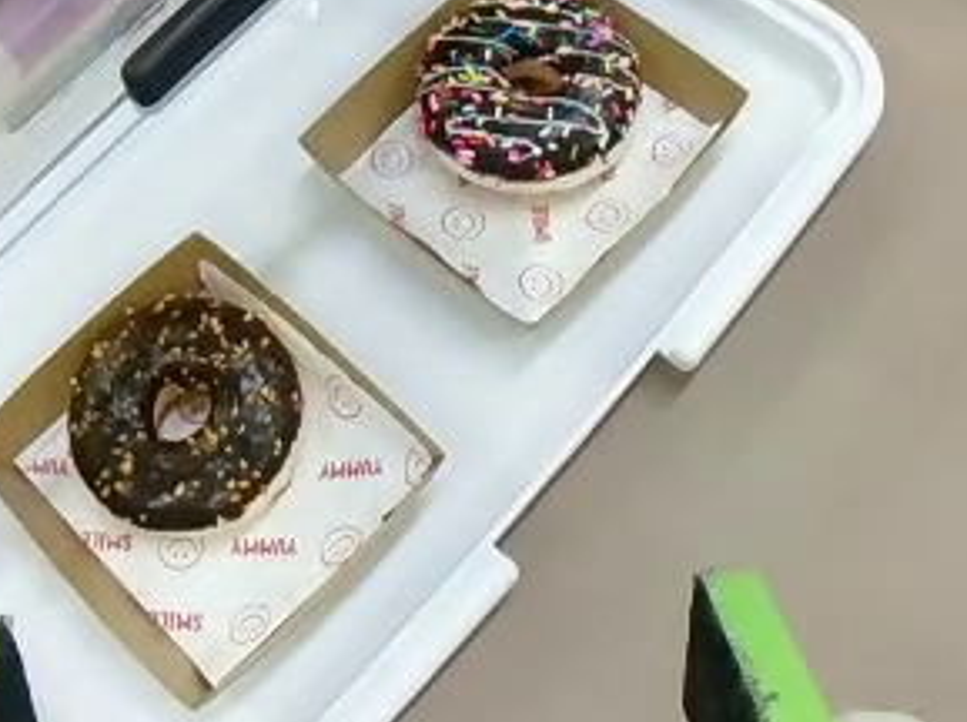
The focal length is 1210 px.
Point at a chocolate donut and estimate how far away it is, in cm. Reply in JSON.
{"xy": [202, 359], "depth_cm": 46.0}
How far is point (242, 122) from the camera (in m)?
0.538
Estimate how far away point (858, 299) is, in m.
0.470
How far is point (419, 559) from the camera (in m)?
0.438
